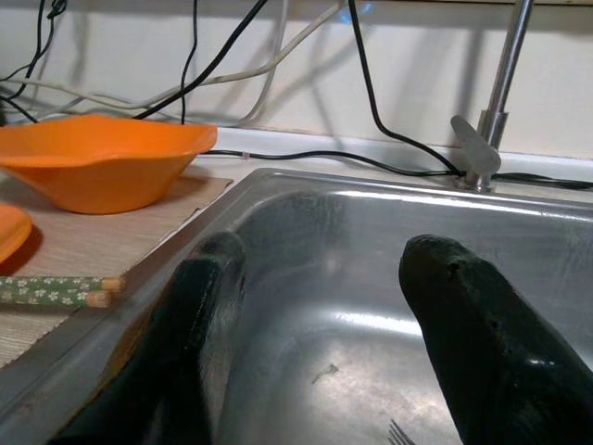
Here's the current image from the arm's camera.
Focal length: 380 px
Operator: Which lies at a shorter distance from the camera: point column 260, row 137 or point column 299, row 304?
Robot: point column 299, row 304
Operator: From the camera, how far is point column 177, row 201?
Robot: 341 mm
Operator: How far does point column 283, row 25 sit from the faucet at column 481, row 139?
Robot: 268 mm
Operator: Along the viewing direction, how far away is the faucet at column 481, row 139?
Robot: 385 mm
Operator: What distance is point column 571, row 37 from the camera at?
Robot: 414 mm
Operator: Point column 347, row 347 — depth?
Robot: 431 mm
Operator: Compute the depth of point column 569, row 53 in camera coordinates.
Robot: 420 mm
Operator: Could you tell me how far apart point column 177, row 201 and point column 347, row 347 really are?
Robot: 253 mm
